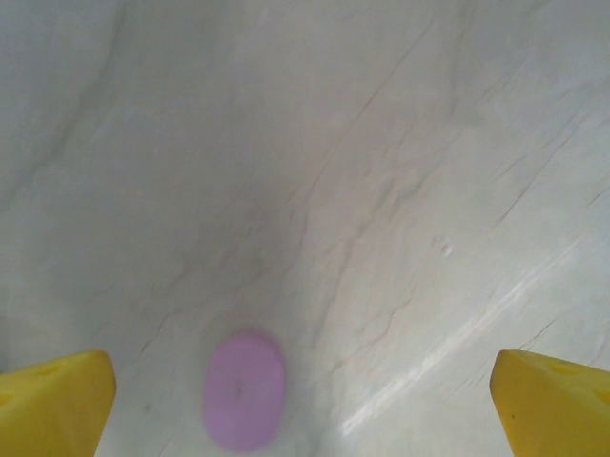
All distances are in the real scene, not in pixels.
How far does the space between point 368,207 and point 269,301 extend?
7.8cm

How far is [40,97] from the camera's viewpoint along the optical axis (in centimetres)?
22.0

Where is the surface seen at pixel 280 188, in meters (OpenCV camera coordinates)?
(-0.011, -0.024, 0.213)

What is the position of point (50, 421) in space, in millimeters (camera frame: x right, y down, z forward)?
(-48, 37, 71)

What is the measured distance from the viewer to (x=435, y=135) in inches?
8.26

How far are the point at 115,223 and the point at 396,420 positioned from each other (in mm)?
197

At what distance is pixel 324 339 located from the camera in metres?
0.21

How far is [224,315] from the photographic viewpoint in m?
0.21

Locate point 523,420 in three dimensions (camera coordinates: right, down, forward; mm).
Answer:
(48, 41, 79)

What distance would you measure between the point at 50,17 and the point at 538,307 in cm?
32.8

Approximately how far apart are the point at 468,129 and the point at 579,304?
0.12 metres

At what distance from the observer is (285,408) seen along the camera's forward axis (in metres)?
0.21

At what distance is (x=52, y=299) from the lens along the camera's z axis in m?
0.22

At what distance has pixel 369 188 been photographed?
211mm

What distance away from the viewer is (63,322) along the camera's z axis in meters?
0.22

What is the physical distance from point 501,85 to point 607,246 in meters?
0.11

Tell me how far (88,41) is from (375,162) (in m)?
0.18

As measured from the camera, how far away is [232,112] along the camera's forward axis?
215 millimetres
